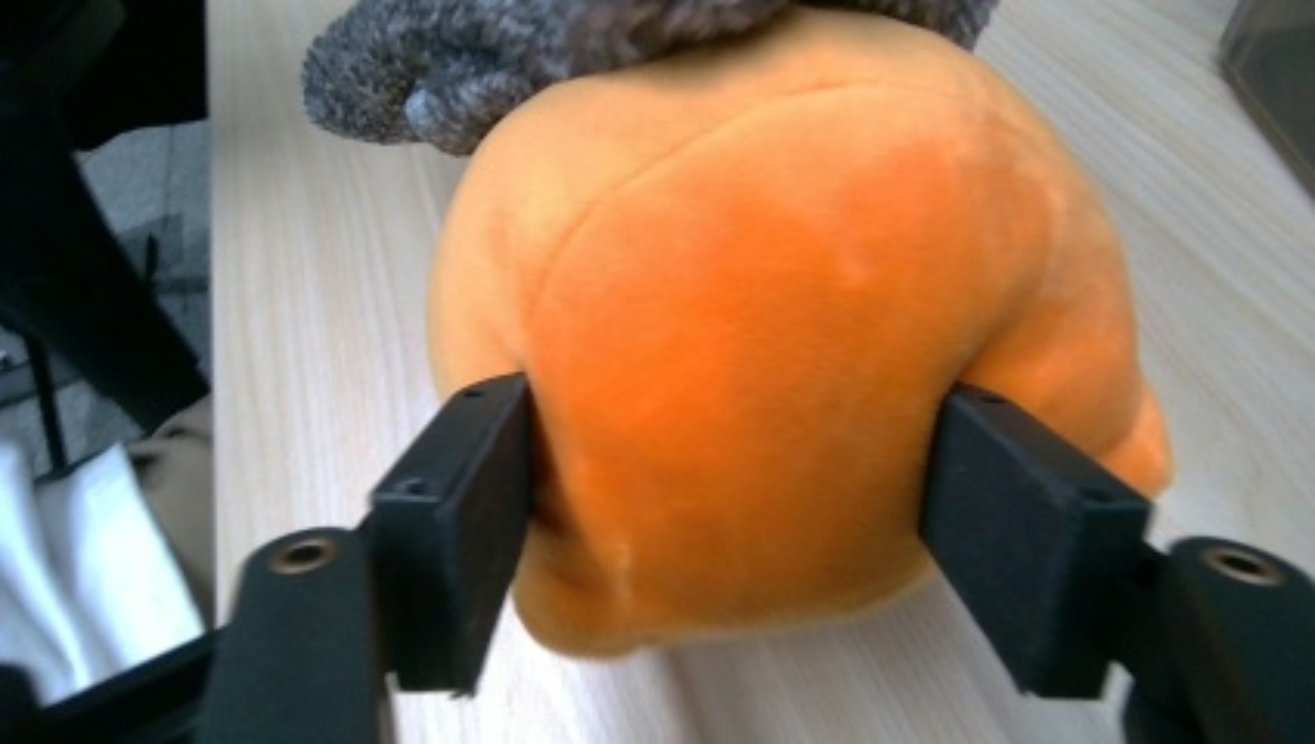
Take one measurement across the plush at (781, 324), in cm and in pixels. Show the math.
True size ≈ 8.0 cm
Edge pixels: (537, 400), (1109, 222)
Size in the image = √((1109 − 537)² + (400 − 222)²) = 599 px
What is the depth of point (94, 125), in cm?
110.7
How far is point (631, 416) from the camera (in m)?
0.080
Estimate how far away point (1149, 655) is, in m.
0.062
